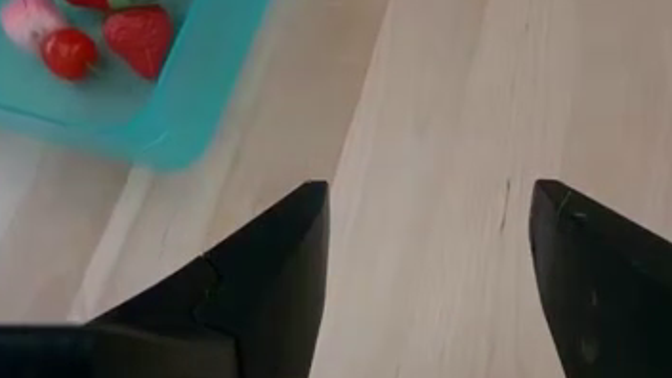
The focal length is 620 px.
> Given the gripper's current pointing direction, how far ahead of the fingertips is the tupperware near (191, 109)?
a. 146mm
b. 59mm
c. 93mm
a. 146mm
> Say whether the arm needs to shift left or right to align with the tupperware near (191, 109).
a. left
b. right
a. left
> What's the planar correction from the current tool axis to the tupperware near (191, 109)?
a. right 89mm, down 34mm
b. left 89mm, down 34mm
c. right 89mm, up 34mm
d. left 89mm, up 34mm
b. left 89mm, down 34mm
